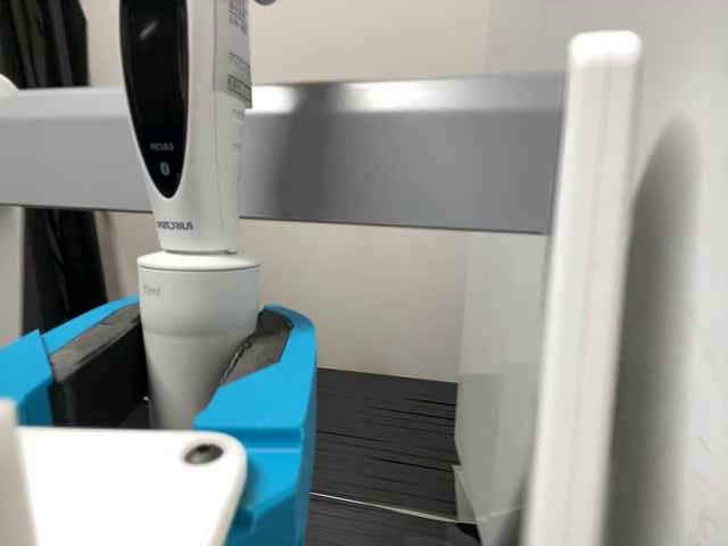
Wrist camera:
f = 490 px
(1) From the camera, how far is the point at x=577, y=168?
Solution: 14.7 centimeters
(2) Please tell me whether the point at x=348, y=491 or the point at x=439, y=188 is farther from the camera.
Solution: The point at x=348, y=491
(3) I'd like the distance from the camera to the point at x=551, y=331.
Solution: 15.1 centimeters
(4) How far does the point at x=446, y=130 sit from the point at x=564, y=138?
Solution: 3.6 centimeters
